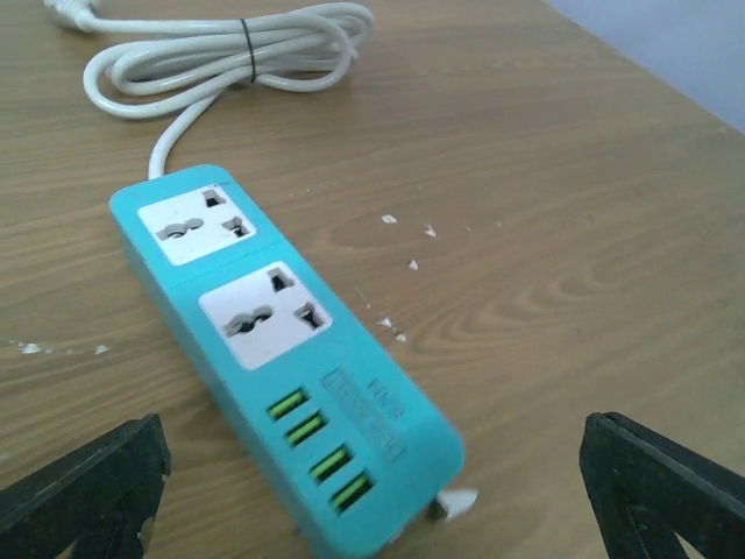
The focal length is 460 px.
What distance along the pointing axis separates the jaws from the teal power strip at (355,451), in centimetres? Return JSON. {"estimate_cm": 2.6}
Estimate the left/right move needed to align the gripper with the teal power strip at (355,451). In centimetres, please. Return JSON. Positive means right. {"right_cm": -0.5}
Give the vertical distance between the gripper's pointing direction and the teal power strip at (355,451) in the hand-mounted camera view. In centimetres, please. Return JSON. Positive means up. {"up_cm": -2.7}
